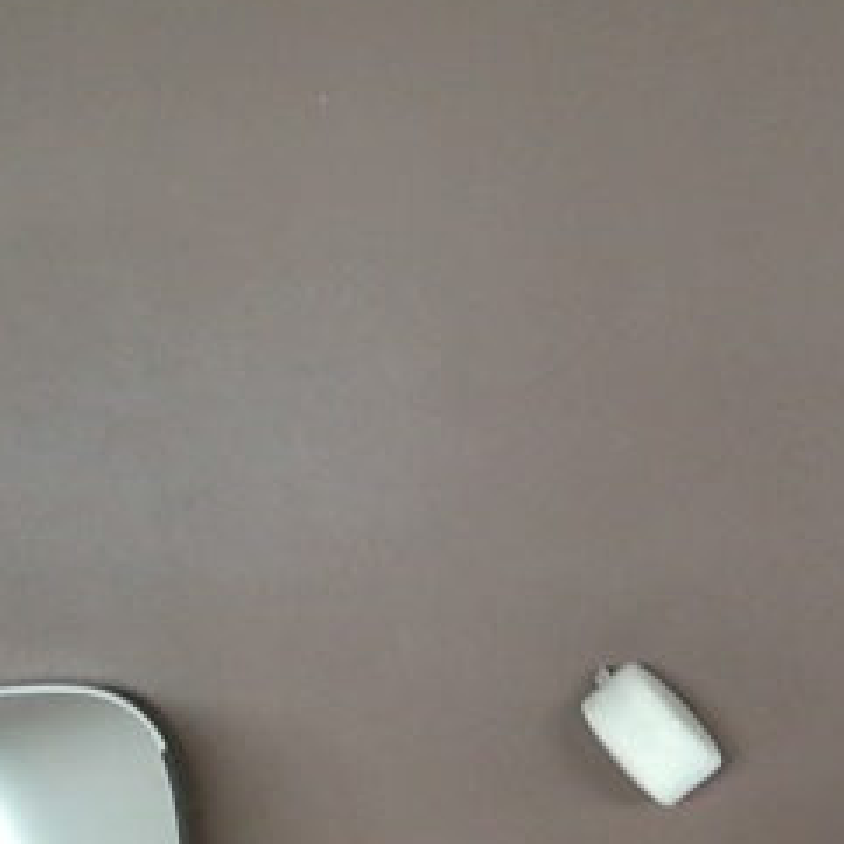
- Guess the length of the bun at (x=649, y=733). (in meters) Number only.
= 0.070
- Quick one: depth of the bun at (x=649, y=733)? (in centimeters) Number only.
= 59.2
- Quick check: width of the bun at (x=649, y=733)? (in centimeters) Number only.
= 4.2
